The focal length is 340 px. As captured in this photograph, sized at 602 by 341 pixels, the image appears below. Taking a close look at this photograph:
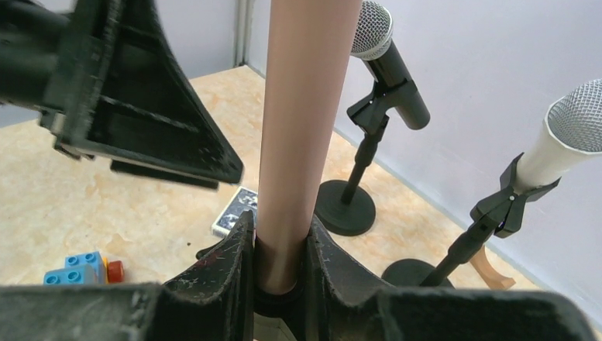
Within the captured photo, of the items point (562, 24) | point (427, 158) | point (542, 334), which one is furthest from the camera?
point (427, 158)

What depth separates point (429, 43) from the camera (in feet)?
1.812

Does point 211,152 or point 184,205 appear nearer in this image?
point 211,152

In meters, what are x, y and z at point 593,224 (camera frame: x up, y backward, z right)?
(-0.077, -0.481, 0.415)

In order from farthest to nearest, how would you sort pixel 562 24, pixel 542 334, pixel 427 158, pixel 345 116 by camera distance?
pixel 345 116 > pixel 427 158 > pixel 562 24 > pixel 542 334

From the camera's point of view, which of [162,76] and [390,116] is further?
[390,116]

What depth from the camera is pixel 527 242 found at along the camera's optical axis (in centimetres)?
55.0

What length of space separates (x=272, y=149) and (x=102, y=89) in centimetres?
10.5

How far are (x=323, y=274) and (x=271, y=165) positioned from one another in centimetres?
3.2

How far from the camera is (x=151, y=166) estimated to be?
16.2 centimetres

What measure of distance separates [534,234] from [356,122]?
0.369 meters

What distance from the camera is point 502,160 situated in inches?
21.14

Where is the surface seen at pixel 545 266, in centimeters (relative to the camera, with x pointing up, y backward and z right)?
(-15.4, -54.3, 39.4)

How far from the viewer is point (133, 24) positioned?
157 millimetres

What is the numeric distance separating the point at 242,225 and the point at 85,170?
0.506 meters

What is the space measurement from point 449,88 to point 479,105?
0.174ft

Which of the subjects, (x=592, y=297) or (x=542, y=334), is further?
(x=592, y=297)

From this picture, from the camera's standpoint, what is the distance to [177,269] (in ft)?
1.409

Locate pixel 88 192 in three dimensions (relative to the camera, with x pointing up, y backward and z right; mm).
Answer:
(-33, -487, -317)

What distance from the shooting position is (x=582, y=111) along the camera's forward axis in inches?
8.78

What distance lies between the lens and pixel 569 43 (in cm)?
43.1

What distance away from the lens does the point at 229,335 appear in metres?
0.073

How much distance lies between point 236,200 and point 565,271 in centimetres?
52.3
